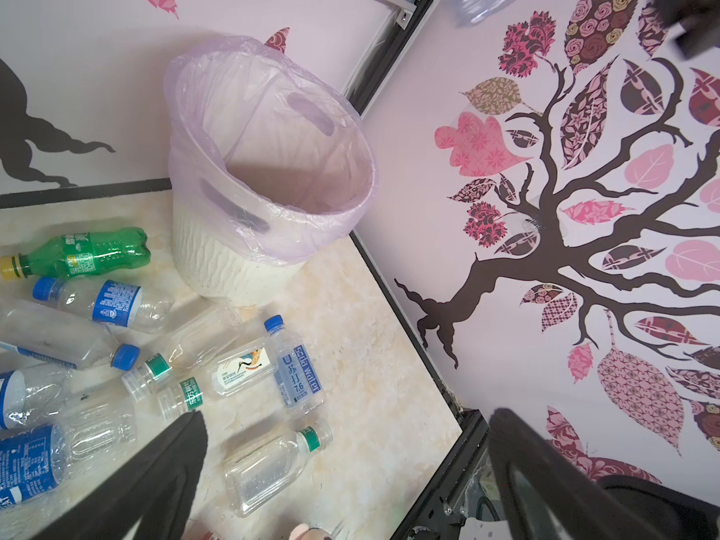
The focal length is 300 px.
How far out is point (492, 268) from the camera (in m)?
0.636

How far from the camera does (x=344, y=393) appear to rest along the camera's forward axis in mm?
586

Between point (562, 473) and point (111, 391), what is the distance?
515 millimetres

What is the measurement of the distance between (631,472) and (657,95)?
581 millimetres

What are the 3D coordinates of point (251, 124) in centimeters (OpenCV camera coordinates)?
(-18.1, -22.6, 48.5)

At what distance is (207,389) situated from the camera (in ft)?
1.375

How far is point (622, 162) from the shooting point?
0.461m

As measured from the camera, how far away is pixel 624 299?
0.507 m

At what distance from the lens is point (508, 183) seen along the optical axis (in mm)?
570

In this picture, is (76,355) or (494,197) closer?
(76,355)

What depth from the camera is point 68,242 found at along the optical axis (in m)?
0.391

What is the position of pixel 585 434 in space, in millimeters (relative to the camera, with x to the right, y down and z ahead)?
(424, 291, 609)

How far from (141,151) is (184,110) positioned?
1.076ft

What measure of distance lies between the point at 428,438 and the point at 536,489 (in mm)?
636

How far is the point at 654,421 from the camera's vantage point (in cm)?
53.0

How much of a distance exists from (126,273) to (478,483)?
765 mm

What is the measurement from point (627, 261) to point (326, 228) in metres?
0.477

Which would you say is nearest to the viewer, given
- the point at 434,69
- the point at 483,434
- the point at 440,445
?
the point at 434,69

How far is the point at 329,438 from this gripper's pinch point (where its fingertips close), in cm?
44.6

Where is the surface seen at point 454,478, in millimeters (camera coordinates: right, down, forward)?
(187, 390, 636)

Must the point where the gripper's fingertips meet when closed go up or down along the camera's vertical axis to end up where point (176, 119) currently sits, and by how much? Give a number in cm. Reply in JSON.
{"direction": "up", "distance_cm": 19.2}

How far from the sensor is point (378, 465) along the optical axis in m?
0.564

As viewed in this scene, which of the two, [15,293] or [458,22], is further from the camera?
[458,22]

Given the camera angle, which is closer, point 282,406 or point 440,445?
point 282,406

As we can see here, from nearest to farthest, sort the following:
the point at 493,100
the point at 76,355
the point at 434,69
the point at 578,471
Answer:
1. the point at 578,471
2. the point at 76,355
3. the point at 493,100
4. the point at 434,69

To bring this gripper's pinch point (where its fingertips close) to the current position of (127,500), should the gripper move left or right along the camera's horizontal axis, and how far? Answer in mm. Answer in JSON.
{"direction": "left", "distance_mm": 44}

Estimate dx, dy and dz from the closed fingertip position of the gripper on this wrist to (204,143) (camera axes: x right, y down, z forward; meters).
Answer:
(-0.150, -0.166, 0.195)
